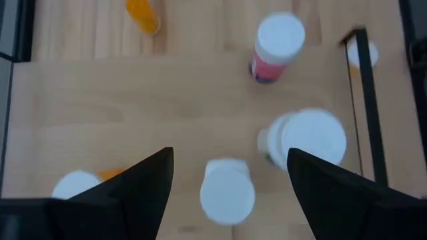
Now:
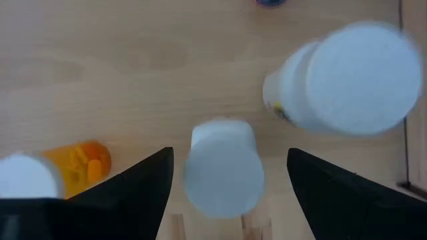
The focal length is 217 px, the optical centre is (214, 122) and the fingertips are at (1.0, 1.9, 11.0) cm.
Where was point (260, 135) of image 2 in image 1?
[254, 174]
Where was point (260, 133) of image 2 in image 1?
[254, 172]
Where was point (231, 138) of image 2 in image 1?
[232, 170]
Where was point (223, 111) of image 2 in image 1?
[227, 154]
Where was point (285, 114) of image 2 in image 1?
[271, 160]
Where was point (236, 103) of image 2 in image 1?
[237, 148]
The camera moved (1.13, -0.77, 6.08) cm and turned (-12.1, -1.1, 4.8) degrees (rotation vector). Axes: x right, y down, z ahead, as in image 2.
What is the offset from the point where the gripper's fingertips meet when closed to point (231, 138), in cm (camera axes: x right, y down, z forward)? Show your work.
Match in image 1: (232, 170)
Lens distortion: small
Corrected for the turn = (232, 170) rotated by (12.1, 1.1, -4.8) degrees = (238, 122)
Disparity in y = 122 - 138 = -16 px
Pixels from centre = 122 - 122 = 0 px
Depth = (focal length · move down - pixels from centre · move ahead) / disparity = (217 · (-0.77) - 0 · 6.08) / (-16) = (-167.09 - 0) / (-16) = -167.09 / (-16) = 10.4 cm
Right of the camera = (x - centre x) · depth / focal length = (231 - 214) · 10.4 / 217 = 0.8 cm
Down from the camera = (y - centre y) · depth / focal length = (138 - 122) · 10.4 / 217 = 0.8 cm
From the fingertips = (right, down, depth) - fingertips = (0.8, 0.8, 10.4) - (1.0, 1.9, 11.0) = (-0.2, -1.1, -0.6) cm
Between the fingers? maybe
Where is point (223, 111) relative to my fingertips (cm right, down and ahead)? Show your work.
Match in image 1: (227, 154)
Lens distortion: small
Corrected for the turn = (227, 154) rotated by (12.1, 1.1, -4.8) degrees = (232, 107)
Disparity in x = 232 - 223 = 9 px, too small to triangulate
Depth ≈ 18.3 cm
Right of the camera = (x - centre x) · depth / focal length = (223 - 214) · 18.3 / 217 = 0.8 cm
Down from the camera = (y - centre y) · depth / focal length = (111 - 122) · 18.3 / 217 = -0.9 cm
From the fingertips = (right, down, depth) - fingertips = (0.8, -0.9, 18.3) - (1.0, 1.9, 11.0) = (-0.2, -2.8, 7.3) cm
Between the fingers? no
